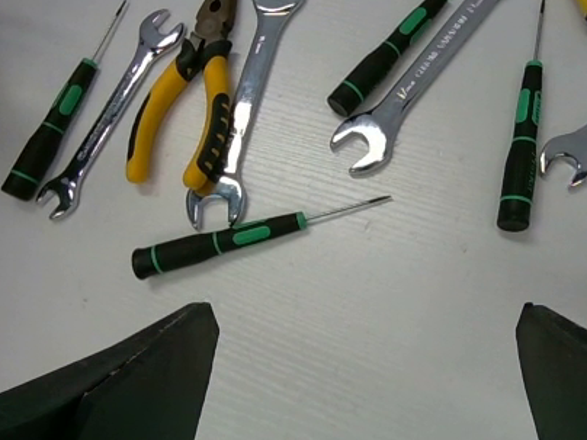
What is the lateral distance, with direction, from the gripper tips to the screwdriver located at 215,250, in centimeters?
Roughly 8.1 centimeters to the left.
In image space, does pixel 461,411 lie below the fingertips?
Yes.
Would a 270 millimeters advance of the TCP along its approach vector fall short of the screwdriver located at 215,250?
no
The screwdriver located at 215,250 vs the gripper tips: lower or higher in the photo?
The screwdriver located at 215,250 is higher in the photo.
